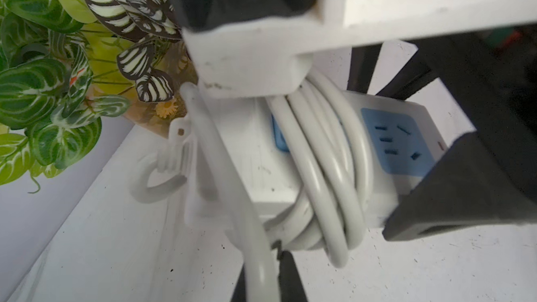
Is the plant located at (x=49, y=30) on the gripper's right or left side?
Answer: left
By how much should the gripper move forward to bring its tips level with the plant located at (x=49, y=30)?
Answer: ~150 millimetres
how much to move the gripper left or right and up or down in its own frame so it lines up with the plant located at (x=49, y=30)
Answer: 170 millimetres to the left / 47 millimetres up
